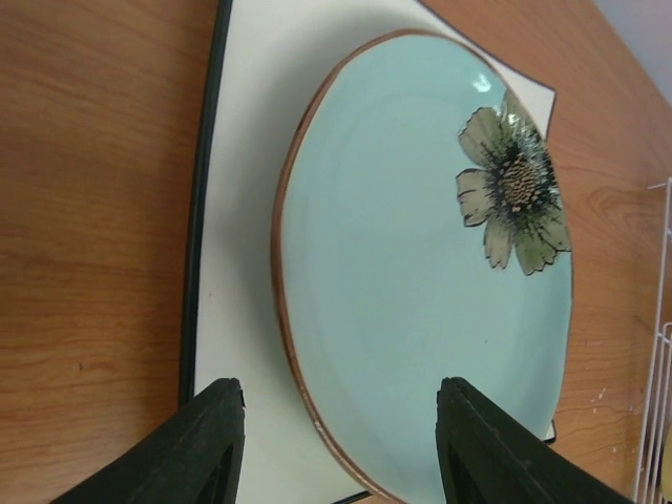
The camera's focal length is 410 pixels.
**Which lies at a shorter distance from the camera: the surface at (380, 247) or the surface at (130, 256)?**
The surface at (130, 256).

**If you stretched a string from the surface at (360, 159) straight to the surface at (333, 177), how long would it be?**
0.017 meters.

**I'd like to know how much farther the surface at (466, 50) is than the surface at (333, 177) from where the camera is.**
0.035 meters.

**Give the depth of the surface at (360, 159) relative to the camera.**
0.161 meters.

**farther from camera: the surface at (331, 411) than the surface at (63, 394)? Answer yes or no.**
Yes.

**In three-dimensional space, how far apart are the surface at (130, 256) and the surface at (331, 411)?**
0.082 meters.

